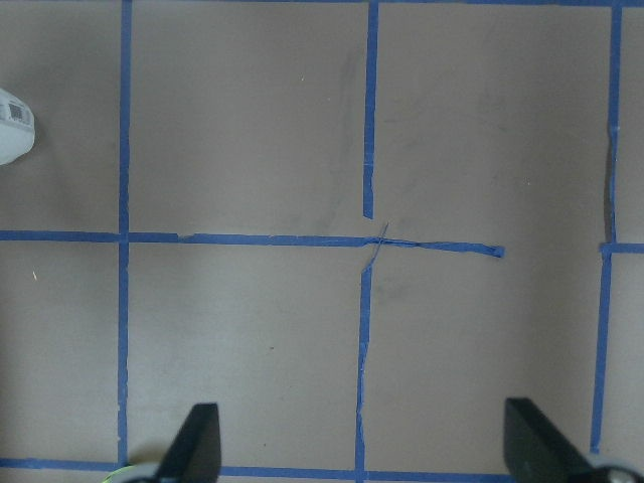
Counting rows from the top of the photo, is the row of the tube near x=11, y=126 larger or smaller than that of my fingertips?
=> smaller
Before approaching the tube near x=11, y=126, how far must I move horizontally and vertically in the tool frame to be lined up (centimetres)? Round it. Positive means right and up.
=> [-29, 13]
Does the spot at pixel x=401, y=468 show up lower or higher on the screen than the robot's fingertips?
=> lower
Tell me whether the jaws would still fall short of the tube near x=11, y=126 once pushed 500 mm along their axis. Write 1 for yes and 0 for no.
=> 0
